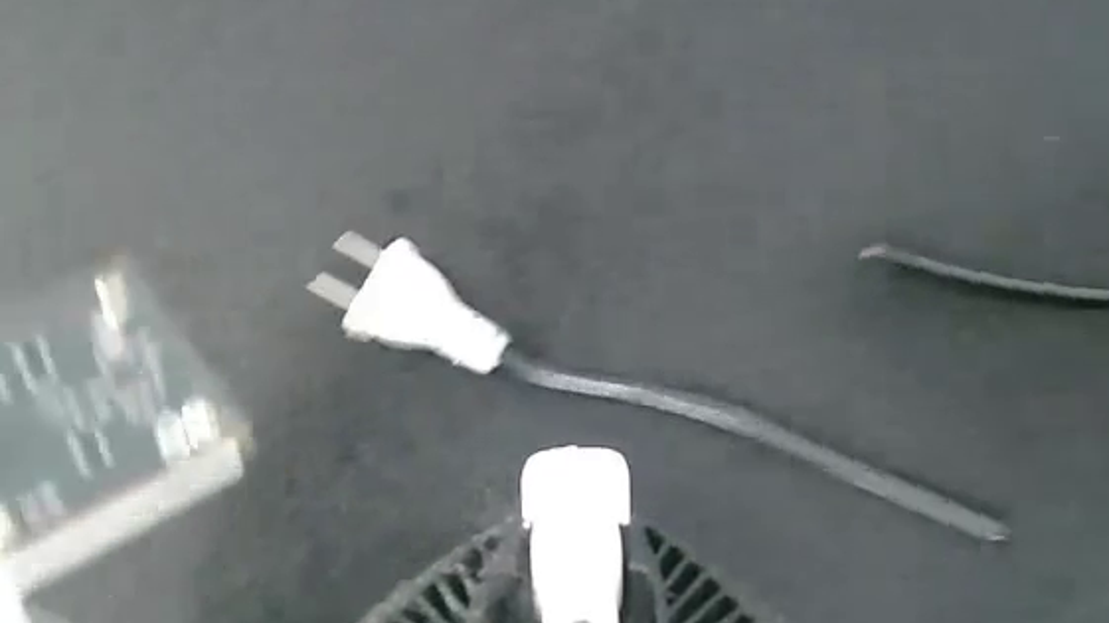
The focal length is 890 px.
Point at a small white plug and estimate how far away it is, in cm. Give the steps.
Location: (578, 487)
Edge pixels: (530, 562), (623, 562)
Size in pixels = 623 - 530 = 93 px
Real size ≈ 1.3 cm
Depth = focal length × real size / size in pixels = 890 × 1.3 / 93 = 12.4 cm
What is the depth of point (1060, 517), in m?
0.201
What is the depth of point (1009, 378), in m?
0.206
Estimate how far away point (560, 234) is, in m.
0.232
